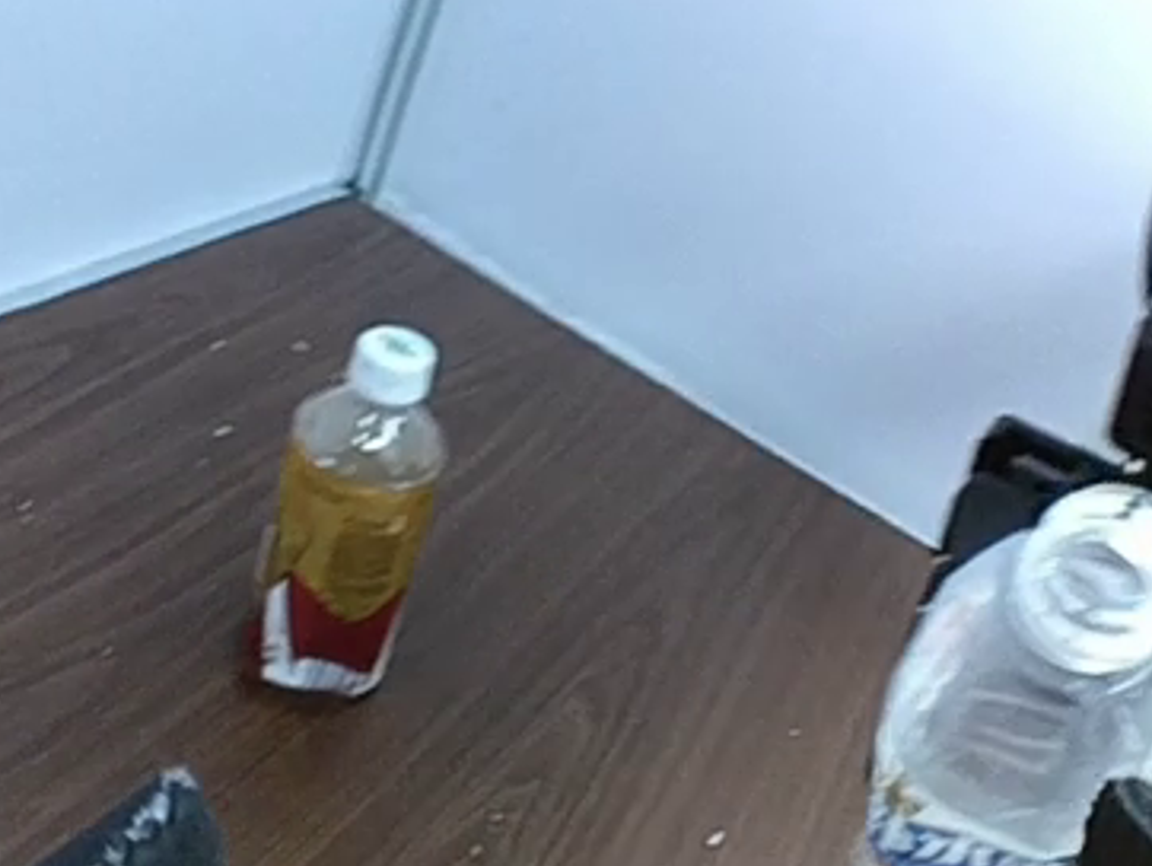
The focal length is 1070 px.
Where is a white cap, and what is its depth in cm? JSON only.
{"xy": [396, 361], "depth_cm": 40.7}
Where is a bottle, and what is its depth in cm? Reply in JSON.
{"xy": [1051, 663], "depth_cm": 17.4}
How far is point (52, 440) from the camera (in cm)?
52.8
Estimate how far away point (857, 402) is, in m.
0.843
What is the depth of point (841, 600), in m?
0.694
